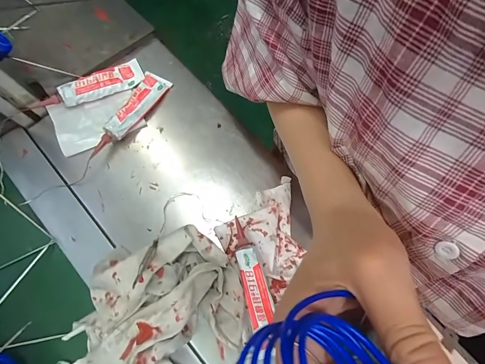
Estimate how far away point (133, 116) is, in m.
0.360
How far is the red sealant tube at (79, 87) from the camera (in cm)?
37.9
